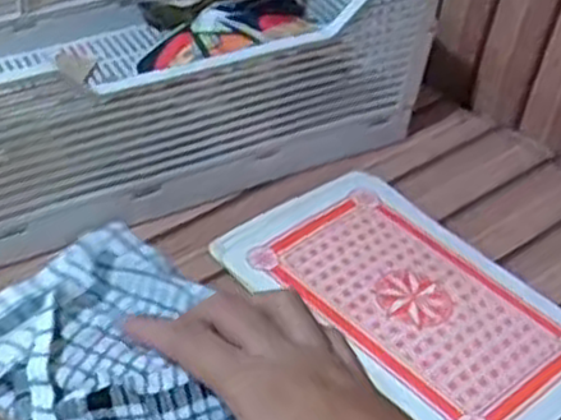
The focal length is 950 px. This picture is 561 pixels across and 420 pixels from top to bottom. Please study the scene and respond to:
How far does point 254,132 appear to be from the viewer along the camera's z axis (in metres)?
0.56

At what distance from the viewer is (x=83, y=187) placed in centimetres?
51.4

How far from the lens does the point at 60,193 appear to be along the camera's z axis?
508 mm

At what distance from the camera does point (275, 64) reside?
21.61 inches

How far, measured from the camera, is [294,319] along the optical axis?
0.45 meters

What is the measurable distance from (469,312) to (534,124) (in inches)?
7.08

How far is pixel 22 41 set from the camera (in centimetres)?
65.7

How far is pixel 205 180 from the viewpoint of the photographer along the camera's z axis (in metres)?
0.56

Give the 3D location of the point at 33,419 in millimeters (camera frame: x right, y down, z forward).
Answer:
(-111, 94, 416)

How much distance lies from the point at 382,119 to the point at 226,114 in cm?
11.7

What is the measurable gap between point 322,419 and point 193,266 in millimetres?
162

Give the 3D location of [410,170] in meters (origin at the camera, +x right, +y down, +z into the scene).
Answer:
(0.081, -0.025, 0.618)

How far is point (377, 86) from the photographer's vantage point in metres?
0.60

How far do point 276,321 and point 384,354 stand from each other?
0.248ft

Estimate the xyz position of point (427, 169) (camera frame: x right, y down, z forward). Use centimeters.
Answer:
(9.2, -2.6, 62.2)

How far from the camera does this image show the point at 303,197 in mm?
580

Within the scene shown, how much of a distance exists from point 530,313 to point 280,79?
7.46 inches

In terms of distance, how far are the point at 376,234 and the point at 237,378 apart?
0.18 metres
